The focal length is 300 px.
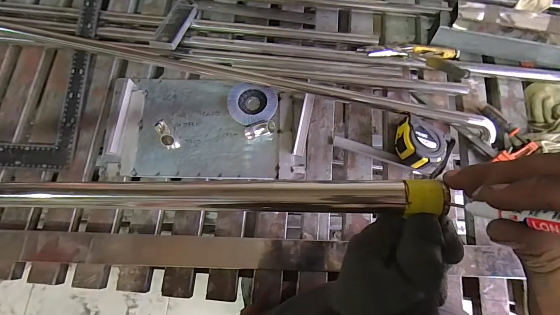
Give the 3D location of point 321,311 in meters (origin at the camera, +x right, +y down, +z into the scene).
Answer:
(0.035, 0.129, 0.246)

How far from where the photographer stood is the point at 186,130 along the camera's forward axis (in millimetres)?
563

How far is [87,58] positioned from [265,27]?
353 millimetres

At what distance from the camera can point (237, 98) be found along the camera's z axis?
0.569m

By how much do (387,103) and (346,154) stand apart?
0.394 feet

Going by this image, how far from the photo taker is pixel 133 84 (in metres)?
0.576

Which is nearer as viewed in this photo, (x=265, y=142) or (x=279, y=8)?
(x=265, y=142)

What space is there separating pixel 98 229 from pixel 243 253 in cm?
25.7

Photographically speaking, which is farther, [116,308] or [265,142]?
[116,308]

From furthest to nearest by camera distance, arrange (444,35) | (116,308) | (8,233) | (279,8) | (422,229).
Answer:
(116,308), (279,8), (444,35), (8,233), (422,229)

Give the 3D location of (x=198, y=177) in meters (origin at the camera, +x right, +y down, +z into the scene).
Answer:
(-0.150, 0.038, 0.543)

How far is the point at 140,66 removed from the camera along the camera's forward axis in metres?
0.597

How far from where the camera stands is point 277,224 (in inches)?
20.56

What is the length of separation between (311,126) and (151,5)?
0.431 metres

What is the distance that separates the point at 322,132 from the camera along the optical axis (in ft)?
1.877

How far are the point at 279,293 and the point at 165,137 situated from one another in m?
0.341

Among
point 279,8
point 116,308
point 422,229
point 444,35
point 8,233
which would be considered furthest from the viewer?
point 116,308

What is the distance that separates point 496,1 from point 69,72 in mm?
876

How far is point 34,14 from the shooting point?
1.970ft

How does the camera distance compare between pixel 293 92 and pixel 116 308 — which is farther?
pixel 116 308

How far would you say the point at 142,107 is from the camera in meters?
0.567

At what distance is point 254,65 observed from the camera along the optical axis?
57.9 centimetres

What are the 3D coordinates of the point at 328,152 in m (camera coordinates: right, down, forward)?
(0.093, -0.009, 0.563)
